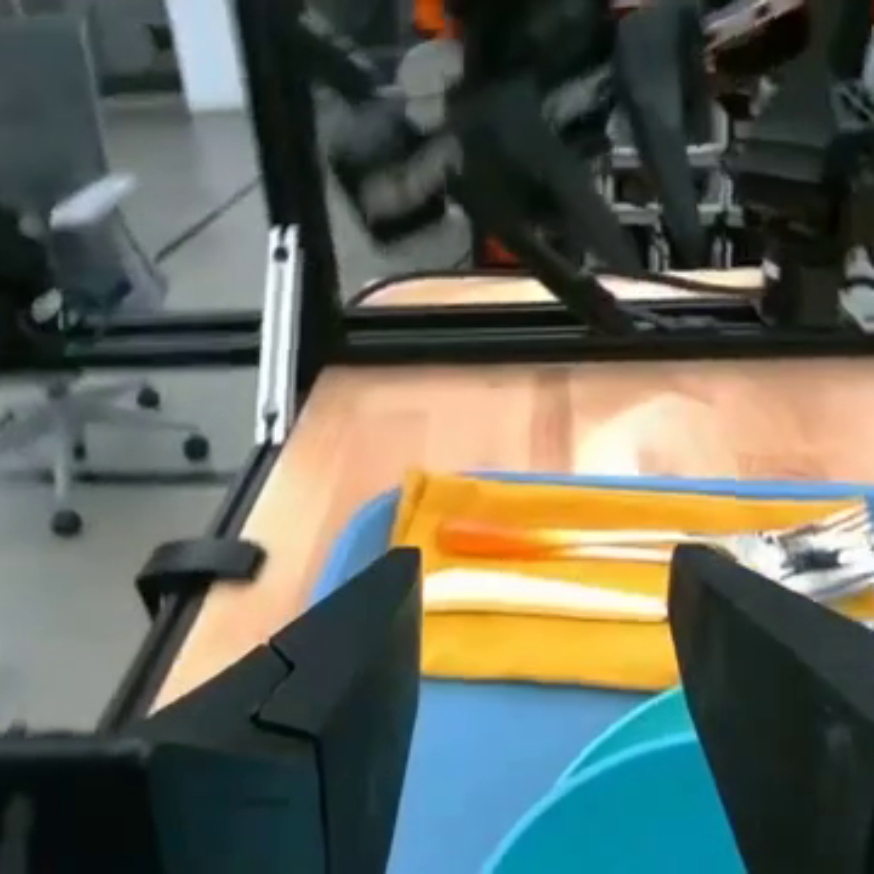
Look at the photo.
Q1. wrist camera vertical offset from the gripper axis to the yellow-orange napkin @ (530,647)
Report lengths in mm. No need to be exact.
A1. 144 down

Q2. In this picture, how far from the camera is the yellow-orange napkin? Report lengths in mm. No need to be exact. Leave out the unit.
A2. 335

